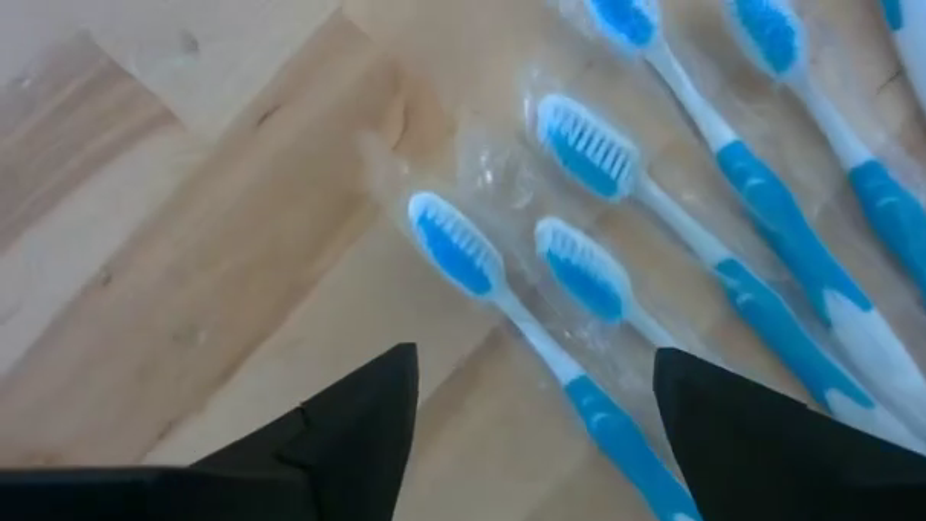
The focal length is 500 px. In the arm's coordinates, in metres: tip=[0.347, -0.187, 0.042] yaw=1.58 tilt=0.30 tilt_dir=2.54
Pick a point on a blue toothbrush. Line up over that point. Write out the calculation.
Blue toothbrush: at (864, 330)
Where the gripper would land: (488, 311)
Gap right in the picture ~ 0.138 m
Gap up in the picture ~ -0.009 m
Picture right, in the arm's axes = (cos(yaw), sin(yaw)) = (cos(1.58), sin(1.58)) = (-0.009, 1.000)
Picture up, in the arm's axes = (-sin(yaw), cos(yaw)) = (-1.000, -0.009)
Move = gap right * picture right + gap up * picture up = 0.138 * (-0.009, 1.000) + (-0.009) * (-1.000, -0.009) = (0.008, 0.138) m
Goal = tip + move = (0.347, -0.187) + (0.008, 0.138) = (0.355, -0.049) m
Length of the move = sqrt(0.008**2 + 0.138**2) = 0.138 m
Lined up already (within 0.02 m)? 0.138 >= 0.02, so no
